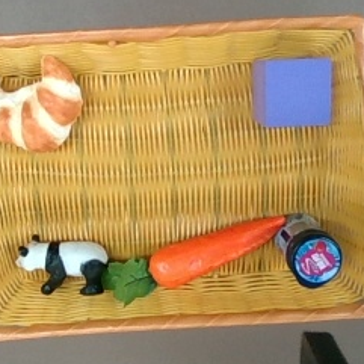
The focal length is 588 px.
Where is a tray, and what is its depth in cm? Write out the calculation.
Pixel: (162, 35)
Edge pixels: (153, 27), (171, 329)
Size in pixels = √((171 − 153)² + (329 − 27)²) = 303 px
True size ≈ 28.0 cm
Depth = focal length × true size / size in pixels = 588 × 28.0 / 303 = 54.3 cm
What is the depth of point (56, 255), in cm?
57.8
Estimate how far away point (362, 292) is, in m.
0.562
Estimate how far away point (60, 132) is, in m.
0.553
